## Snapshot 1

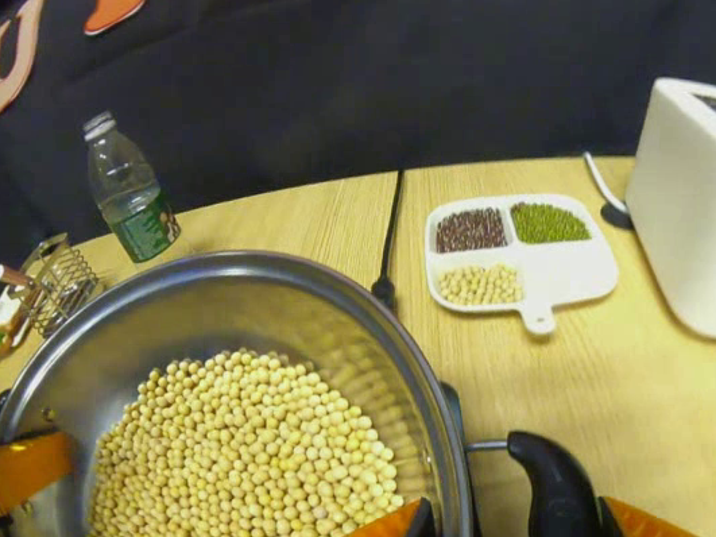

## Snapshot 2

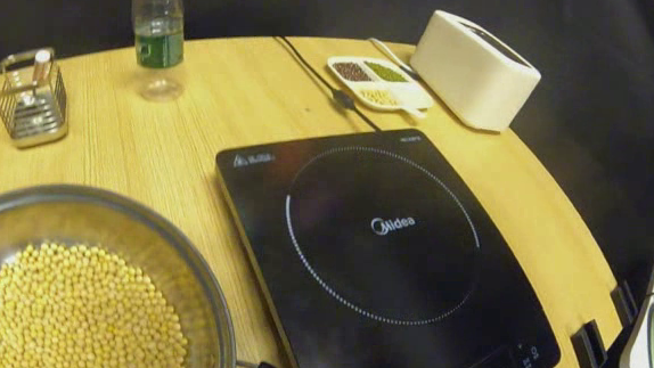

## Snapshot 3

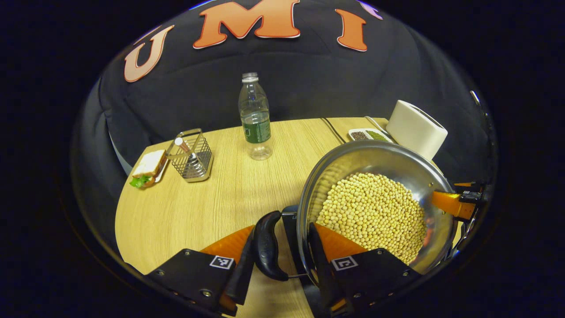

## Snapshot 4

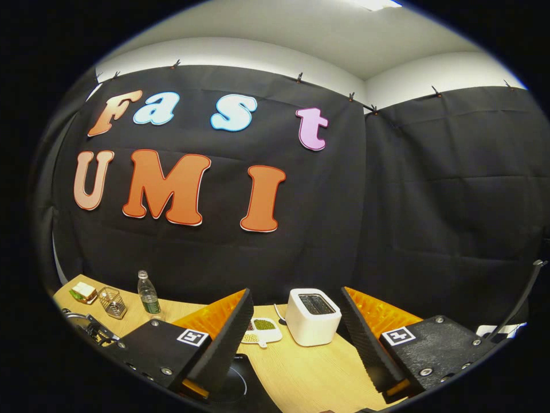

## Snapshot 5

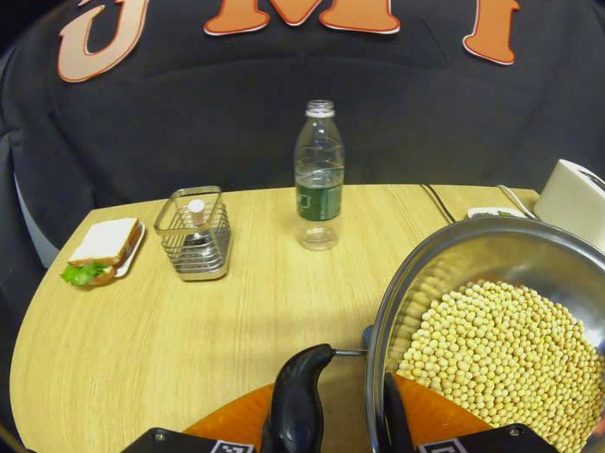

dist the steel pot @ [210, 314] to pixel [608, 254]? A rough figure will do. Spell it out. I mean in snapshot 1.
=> Twelve inches
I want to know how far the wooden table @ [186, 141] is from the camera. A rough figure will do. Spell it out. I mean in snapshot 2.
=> Fifteen inches
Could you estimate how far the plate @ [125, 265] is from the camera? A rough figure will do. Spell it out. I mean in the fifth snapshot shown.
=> Thirteen inches
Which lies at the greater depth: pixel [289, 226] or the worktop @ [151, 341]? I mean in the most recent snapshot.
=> Pixel [289, 226]
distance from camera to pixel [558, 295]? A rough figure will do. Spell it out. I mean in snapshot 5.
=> Six inches
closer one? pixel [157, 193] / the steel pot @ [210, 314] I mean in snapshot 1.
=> The steel pot @ [210, 314]
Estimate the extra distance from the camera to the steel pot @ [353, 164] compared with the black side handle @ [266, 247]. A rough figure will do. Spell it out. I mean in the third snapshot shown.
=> Four inches
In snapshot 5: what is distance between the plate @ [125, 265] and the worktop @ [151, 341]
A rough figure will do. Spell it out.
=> Six inches
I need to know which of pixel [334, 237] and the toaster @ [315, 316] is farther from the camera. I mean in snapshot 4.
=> Pixel [334, 237]
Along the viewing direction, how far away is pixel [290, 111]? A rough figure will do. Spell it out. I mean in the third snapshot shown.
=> Nineteen inches
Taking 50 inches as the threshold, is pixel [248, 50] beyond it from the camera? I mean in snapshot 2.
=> Nope
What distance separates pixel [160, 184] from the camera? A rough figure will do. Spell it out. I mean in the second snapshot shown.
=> Thirteen inches
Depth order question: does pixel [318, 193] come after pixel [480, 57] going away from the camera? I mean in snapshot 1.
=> Yep
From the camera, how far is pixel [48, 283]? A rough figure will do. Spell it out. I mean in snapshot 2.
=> Eight inches
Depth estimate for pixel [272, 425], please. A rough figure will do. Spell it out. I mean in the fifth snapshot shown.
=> Three inches
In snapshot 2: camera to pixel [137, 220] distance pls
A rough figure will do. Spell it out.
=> Nine inches
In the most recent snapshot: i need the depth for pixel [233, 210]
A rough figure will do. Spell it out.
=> Eighteen inches
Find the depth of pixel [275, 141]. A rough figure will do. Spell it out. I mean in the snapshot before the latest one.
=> Twenty-seven inches
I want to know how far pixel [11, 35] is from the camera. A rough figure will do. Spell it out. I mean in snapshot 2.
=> Fifteen inches
